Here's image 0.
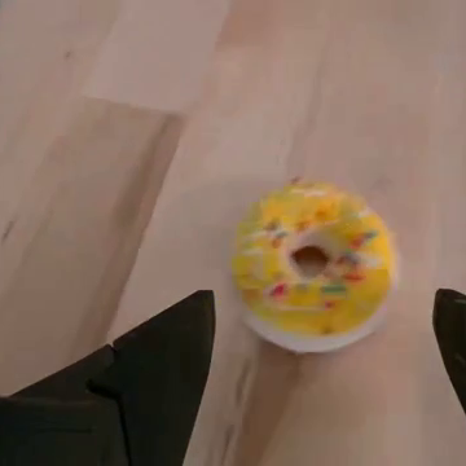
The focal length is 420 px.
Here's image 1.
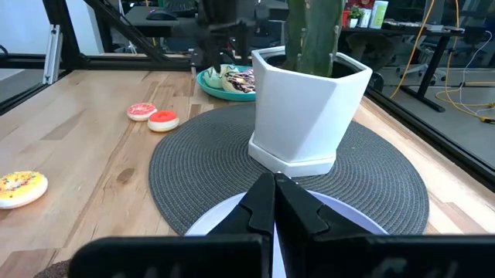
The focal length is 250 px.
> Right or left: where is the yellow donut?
left
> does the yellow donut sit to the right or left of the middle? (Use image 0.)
right
